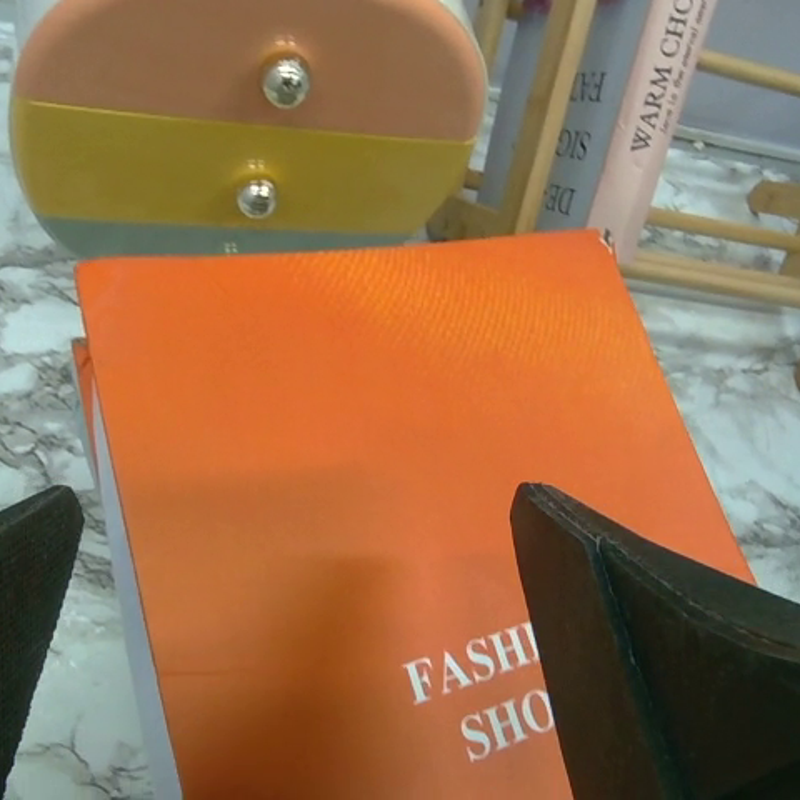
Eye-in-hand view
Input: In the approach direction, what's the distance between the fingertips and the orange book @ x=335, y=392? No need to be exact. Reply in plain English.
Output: The fingertips would draw level with the orange book @ x=335, y=392 after a forward move of 5 cm.
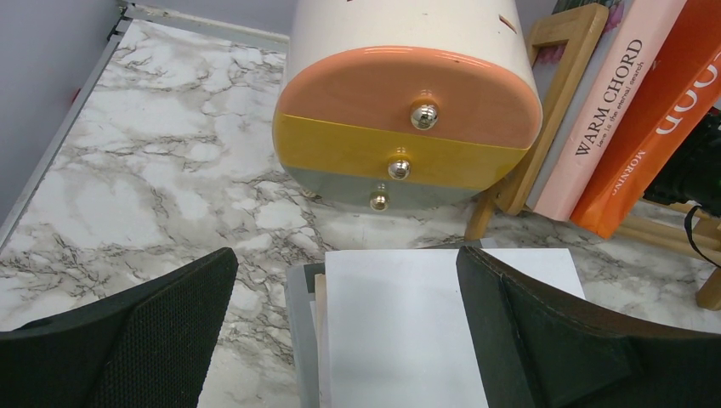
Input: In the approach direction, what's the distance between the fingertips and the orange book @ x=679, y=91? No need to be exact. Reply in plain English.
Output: The fingertips would draw level with the orange book @ x=679, y=91 after a forward move of 16 cm.
